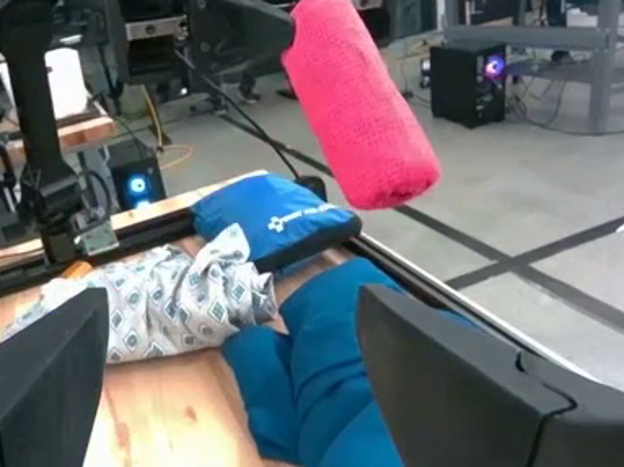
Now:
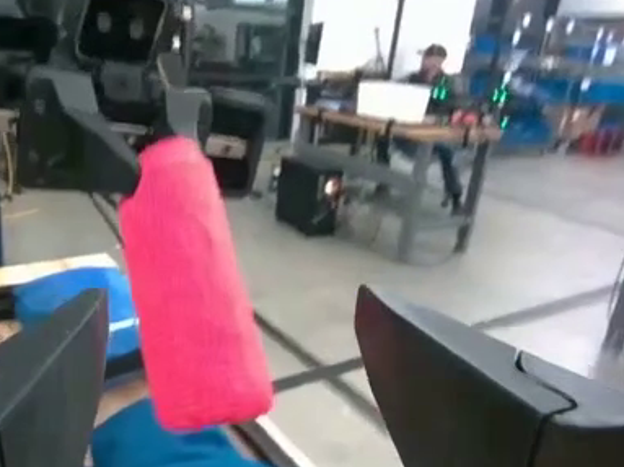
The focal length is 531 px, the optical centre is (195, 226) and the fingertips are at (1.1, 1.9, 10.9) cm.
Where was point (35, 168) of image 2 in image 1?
[208, 56]
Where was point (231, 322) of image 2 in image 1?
[393, 112]
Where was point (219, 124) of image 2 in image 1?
out of view
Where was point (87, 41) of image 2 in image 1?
out of view
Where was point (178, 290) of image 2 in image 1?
[343, 99]
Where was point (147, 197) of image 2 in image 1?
[304, 39]
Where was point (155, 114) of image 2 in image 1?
out of view
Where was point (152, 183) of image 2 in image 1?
[305, 26]
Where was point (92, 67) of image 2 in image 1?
out of view
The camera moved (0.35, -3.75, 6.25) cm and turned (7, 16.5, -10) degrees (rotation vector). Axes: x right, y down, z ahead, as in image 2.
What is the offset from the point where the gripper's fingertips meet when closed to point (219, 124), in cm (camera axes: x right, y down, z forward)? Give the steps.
Same point in image 1: out of view, so can't triangulate
Depth ~ 30.5 cm
Right of the camera = (x - centre x) * depth / focal length = (219 - 195) * 30.5 / 531 = 1.4 cm
Down from the camera = (y - centre y) * depth / focal length = (124 - 226) * 30.5 / 531 = -5.9 cm
From the fingertips = (right, down, depth) - fingertips = (1.4, -5.9, 30.5) - (1.1, 1.9, 10.9) = (0.3, -7.8, 19.6) cm
Between the fingers? no
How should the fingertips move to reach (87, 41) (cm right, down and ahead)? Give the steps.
Same point in image 1: out of view, so can't triangulate
Depth ~ 27.8 cm
Right of the camera = (x - centre x) * depth / focal length = (87 - 195) * 27.8 / 531 = -5.7 cm
Down from the camera = (y - centre y) * depth / focal length = (41 - 226) * 27.8 / 531 = -9.7 cm
From the fingertips = (right, down, depth) - fingertips = (-5.7, -9.7, 27.8) - (1.1, 1.9, 10.9) = (-6.8, -11.6, 16.9) cm
Between the fingers? no
